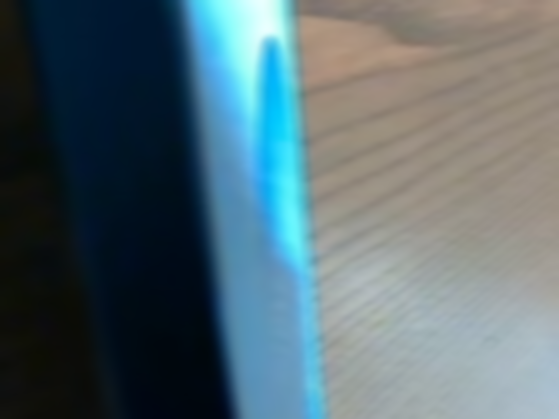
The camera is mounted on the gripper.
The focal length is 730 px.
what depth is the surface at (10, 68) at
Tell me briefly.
Looks like 8.4cm.
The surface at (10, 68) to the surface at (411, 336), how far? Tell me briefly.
My estimate is 11.4cm.
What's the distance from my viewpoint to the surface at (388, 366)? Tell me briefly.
Looks like 16.4cm.
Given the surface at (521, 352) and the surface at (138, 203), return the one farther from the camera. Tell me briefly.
It would be the surface at (521, 352).
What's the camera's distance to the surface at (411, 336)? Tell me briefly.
I'd estimate 17.0cm.
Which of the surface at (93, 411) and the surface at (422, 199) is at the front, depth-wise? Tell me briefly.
The surface at (93, 411) sits closer.
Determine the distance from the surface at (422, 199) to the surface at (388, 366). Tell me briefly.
Somewhere around 3.9cm.
